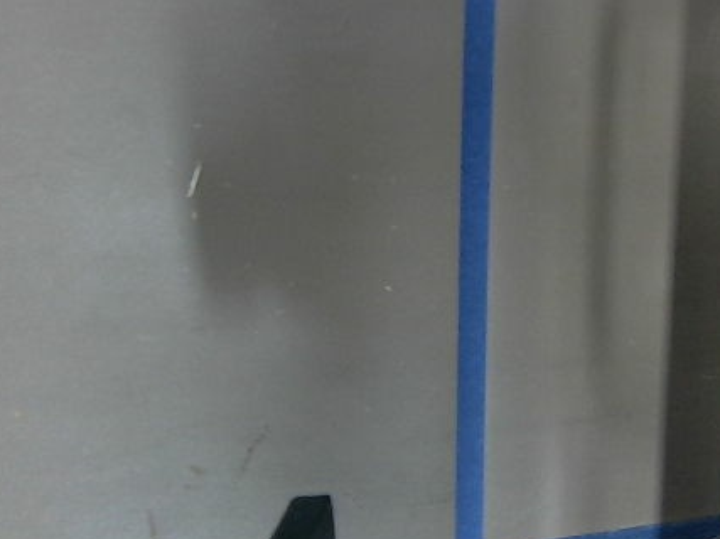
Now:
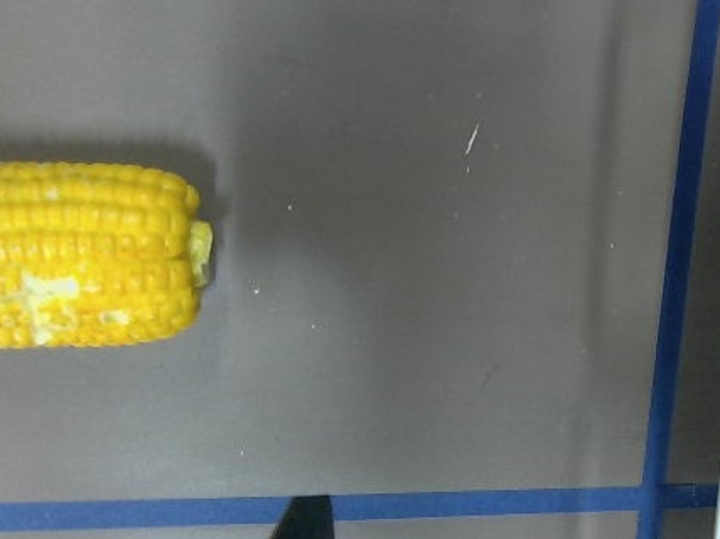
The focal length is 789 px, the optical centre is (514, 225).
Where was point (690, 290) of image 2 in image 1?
[491, 330]
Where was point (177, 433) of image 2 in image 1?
out of view
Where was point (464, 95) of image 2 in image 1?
[178, 125]
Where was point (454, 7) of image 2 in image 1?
[150, 20]
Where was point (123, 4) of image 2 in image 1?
out of view
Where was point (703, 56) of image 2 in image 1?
[479, 61]
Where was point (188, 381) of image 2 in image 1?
out of view
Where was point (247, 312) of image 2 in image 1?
out of view
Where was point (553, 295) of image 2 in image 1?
[323, 350]
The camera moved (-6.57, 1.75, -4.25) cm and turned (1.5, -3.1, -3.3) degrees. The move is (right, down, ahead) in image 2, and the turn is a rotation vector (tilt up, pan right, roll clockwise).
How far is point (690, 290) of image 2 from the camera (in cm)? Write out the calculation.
Same point in image 1: (491, 330)
Lens distortion: small
Without the rotation = (491, 330) rotated by (-1.5, 3.1, 3.3) degrees = (527, 351)
Shift in x = 527 - 690 = -163 px
Pixels from centre = 527 - 514 = 13 px
Depth = (focal length · move right - pixels from centre · move ahead) / shift = (789 · (-6.57) - 13 · (-4.25)) / (-163) = (-5183.73 - (-55.25)) / (-163) = -5128.48 / (-163) = 31.5 cm
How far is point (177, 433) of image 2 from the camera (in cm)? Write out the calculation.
Same point in image 1: out of view, so can't triangulate
Depth by eye ≈ 27.1 cm
